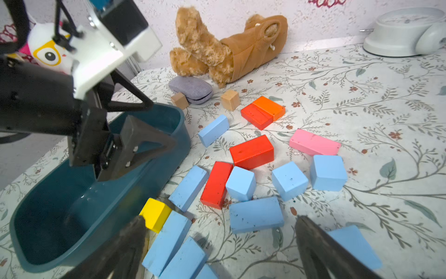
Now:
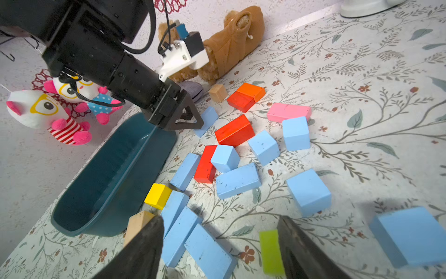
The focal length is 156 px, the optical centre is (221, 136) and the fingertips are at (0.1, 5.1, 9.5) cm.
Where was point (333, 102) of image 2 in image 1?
[362, 142]
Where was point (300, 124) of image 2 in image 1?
[336, 165]
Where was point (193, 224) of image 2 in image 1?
[199, 264]
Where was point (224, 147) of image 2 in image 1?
[243, 172]
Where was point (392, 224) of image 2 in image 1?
out of view
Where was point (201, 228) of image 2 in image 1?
[208, 269]
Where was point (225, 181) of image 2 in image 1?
[241, 213]
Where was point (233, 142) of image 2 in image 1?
[250, 165]
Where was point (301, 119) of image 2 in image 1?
[336, 159]
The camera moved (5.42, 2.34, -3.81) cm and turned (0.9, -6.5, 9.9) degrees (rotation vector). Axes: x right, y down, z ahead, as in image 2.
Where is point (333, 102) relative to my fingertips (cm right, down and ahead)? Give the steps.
Match in image 1: (362, 142)
Lens distortion: small
Without the rotation = (362, 142) rotated by (-0.9, 6.5, -9.9) degrees = (397, 116)
Parallax in x = 397 - 333 = 64 px
Pixels from centre = 397 - 221 = 176 px
Depth = (focal length × move right - pixels from centre × move ahead) / parallax = (156 × 5.42 - 176 × (-3.81)) / 64 = (845.52 - (-670.56)) / 64 = 1516.08 / 64 = 23.7 cm
Right of the camera ≈ 17.1 cm
Down from the camera ≈ -4.9 cm
From the fingertips = (right, down, depth) - fingertips = (17.1, -4.9, 23.7) - (0.1, 5.1, 9.5) = (17.0, -10.0, 14.2) cm
If I closed now, would that point be between the fingertips? no
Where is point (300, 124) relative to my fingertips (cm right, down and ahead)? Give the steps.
Match in image 1: (336, 165)
Lens distortion: small
Without the rotation = (336, 165) rotated by (-0.9, 6.5, -9.9) degrees = (370, 147)
Parallax in x = 370 - 300 = 70 px
Pixels from centre = 370 - 221 = 149 px
Depth = (focal length × move right - pixels from centre × move ahead) / parallax = (156 × 5.42 - 149 × (-3.81)) / 70 = (845.52 - (-567.69)) / 70 = 1413.21 / 70 = 20.2 cm
Right of the camera ≈ 10.4 cm
Down from the camera ≈ -1.4 cm
From the fingertips = (right, down, depth) - fingertips = (10.4, -1.4, 20.2) - (0.1, 5.1, 9.5) = (10.3, -6.5, 10.7) cm
If I closed now, would that point be between the fingertips? no
